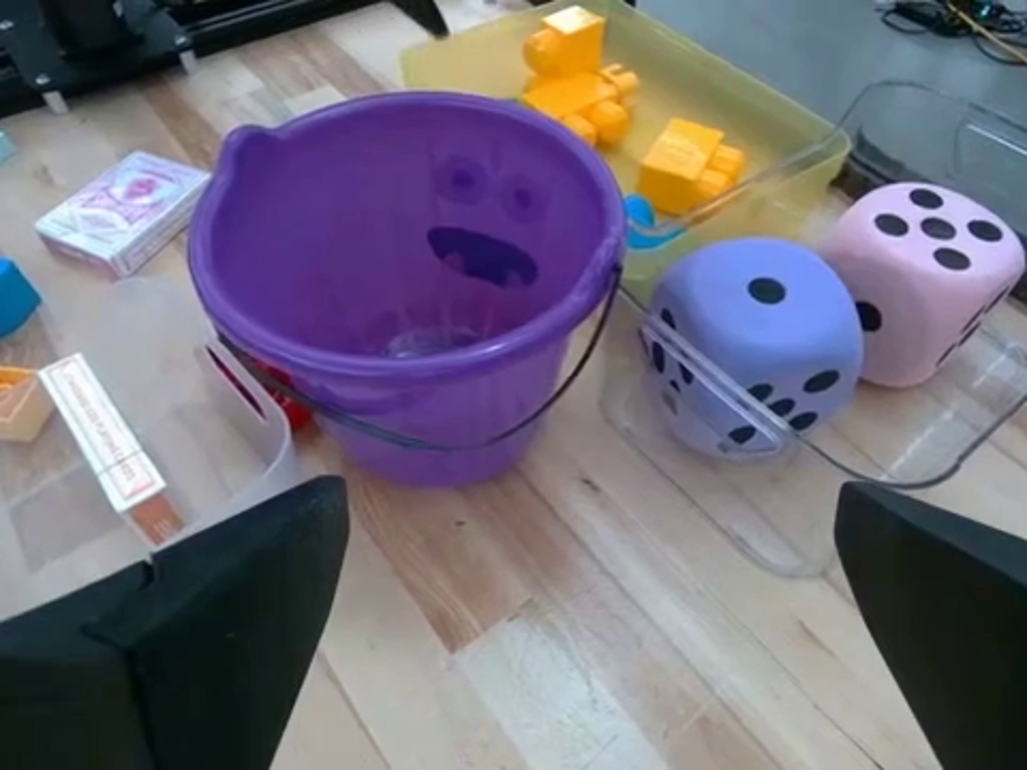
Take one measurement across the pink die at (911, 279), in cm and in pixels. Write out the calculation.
Physical size ≈ 8.7 cm
Edges: (843, 215), (971, 335)
Size in the image = √((971 − 843)² + (335 − 215)²) = 175 px
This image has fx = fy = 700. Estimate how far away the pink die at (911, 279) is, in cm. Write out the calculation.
Distance from the camera = focal length × physical size ÷ size in the image = 700 × 8.7 ÷ 175 = 34.8 cm
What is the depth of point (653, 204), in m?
0.469
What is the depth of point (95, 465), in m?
0.268
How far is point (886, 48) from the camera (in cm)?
240.9
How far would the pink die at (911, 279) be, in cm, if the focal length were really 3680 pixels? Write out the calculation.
Distance from the camera = focal length × physical size ÷ size in the image = 3680 × 8.7 ÷ 175 = 182.9 cm
